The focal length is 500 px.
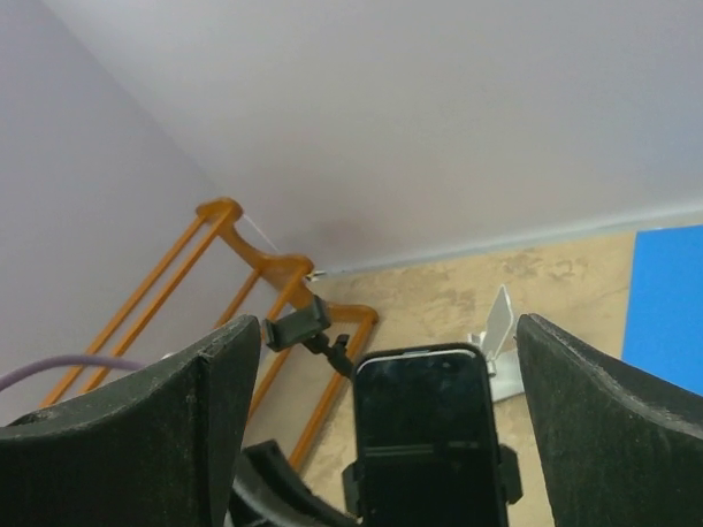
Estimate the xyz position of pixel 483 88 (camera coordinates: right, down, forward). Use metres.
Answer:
(0.166, -0.219, 0.615)

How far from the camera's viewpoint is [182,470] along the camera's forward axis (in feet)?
0.318

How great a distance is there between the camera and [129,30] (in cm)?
77.4

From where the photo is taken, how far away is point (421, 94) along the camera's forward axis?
0.658 m

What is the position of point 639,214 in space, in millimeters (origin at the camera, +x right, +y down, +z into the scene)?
(397, -68, 657)

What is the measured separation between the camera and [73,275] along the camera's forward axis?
0.787 meters

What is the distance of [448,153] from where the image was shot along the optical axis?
0.713 meters

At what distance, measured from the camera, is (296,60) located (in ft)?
2.288

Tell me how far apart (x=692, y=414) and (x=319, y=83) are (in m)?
0.704

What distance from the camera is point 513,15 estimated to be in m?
0.538

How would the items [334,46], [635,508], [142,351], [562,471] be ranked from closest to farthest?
[635,508]
[562,471]
[334,46]
[142,351]

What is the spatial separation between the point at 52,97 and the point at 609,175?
82.1 centimetres

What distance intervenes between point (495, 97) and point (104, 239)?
2.074ft

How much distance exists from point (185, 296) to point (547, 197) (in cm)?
59.6

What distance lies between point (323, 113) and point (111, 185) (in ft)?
1.228

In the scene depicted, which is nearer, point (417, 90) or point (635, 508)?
point (635, 508)

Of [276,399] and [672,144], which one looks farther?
[276,399]

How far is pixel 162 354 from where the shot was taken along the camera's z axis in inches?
31.83

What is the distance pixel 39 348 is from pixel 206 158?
1.334 feet

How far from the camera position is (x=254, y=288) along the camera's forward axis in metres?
0.880

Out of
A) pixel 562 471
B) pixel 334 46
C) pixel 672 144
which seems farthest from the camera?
pixel 334 46

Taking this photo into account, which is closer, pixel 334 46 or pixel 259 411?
pixel 334 46

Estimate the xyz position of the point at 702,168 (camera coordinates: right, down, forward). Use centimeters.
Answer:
(43.2, -11.7, 57.8)
